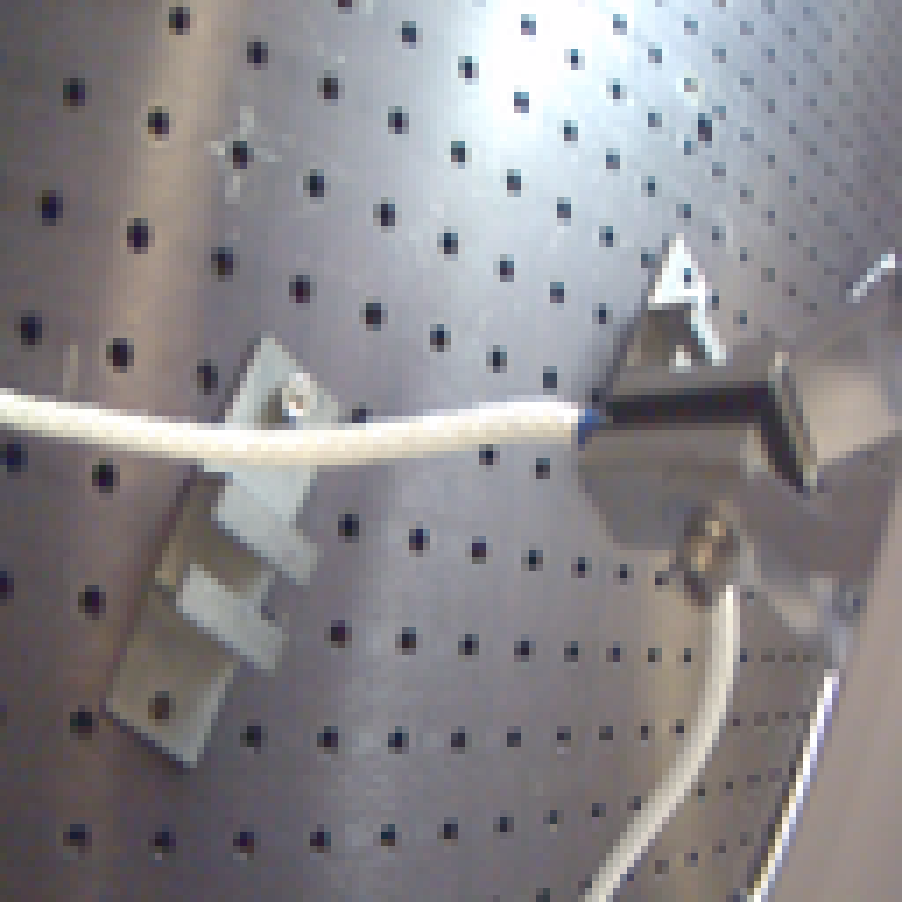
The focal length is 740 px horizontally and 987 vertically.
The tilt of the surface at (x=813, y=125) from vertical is 90 degrees.
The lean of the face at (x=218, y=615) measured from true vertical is 79 degrees.
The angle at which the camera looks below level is 54 degrees.
